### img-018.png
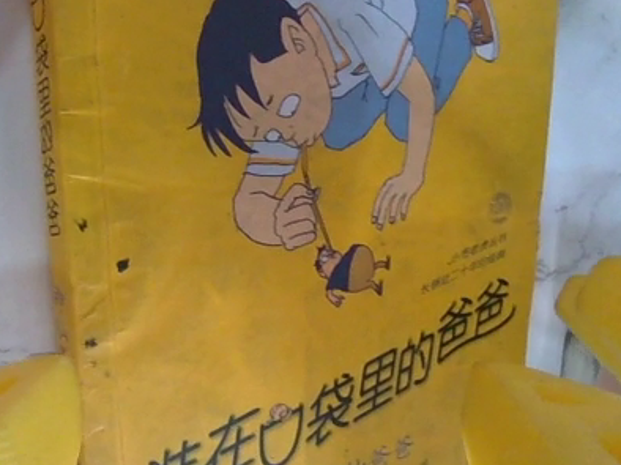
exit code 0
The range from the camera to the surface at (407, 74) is 0.154 meters.
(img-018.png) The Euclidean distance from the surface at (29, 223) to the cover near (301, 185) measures 0.059 meters.
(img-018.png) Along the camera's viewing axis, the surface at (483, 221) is 0.184 meters out.
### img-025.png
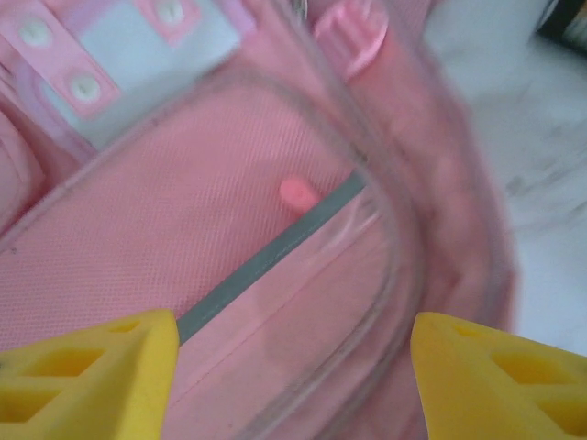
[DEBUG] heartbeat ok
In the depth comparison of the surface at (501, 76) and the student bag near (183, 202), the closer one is the student bag near (183, 202).
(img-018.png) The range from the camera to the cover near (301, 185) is 0.141 meters.
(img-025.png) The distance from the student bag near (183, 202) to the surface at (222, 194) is 0.018 meters.
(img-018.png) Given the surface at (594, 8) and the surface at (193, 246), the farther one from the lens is the surface at (594, 8).
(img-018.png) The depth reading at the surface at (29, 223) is 0.116 meters.
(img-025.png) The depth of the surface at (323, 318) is 0.161 meters.
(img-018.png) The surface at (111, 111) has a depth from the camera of 0.110 meters.
